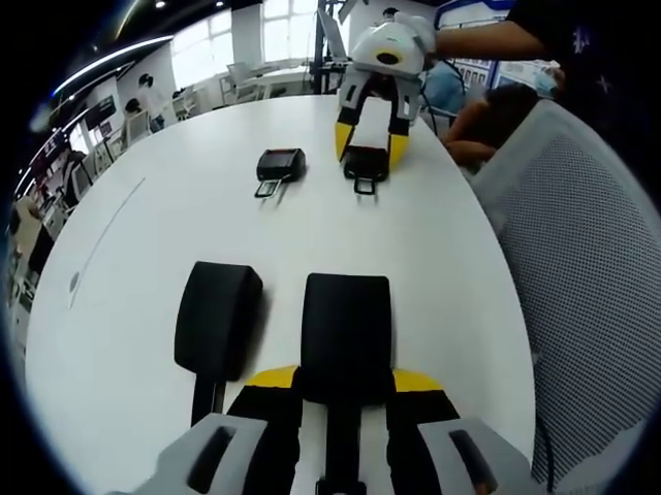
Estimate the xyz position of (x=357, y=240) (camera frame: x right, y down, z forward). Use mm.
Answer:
(16, -19, 189)

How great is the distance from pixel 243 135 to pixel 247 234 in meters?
0.276

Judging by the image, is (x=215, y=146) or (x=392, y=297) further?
(x=215, y=146)

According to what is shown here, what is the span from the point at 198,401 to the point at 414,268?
191mm

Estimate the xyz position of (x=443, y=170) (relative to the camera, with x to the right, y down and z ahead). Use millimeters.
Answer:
(149, -133, 269)

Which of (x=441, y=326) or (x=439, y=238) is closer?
(x=441, y=326)

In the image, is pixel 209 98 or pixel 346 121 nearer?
pixel 346 121

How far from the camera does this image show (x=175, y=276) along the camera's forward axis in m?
0.162

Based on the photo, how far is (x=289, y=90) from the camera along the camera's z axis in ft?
5.716

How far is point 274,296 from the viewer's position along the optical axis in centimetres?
15.7

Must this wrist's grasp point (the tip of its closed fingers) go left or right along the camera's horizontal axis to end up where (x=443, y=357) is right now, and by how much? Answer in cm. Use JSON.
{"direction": "right", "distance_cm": 7.0}

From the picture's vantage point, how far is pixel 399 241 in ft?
0.620

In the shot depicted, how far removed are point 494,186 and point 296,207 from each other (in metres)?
0.246

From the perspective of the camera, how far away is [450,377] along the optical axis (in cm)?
12.4

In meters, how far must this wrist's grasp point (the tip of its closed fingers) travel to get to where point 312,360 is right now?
0.024

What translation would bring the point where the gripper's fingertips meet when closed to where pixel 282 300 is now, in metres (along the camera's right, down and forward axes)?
(-0.046, -0.031, 0.040)

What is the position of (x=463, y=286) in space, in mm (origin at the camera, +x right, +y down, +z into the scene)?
(105, 20, 165)

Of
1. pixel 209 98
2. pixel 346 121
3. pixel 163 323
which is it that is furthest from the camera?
pixel 209 98

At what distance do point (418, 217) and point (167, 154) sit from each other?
0.522 metres

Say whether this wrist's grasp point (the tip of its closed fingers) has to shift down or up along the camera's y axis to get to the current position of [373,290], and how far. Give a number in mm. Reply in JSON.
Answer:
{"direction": "up", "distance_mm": 44}

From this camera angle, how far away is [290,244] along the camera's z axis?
0.184 m

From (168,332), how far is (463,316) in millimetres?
240

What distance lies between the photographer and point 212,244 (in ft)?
0.601

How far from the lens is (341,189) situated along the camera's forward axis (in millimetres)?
229

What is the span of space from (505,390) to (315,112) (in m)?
0.553

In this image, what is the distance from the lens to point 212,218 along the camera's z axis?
0.204 meters

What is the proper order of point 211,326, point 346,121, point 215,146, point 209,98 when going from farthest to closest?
point 209,98 → point 215,146 → point 346,121 → point 211,326
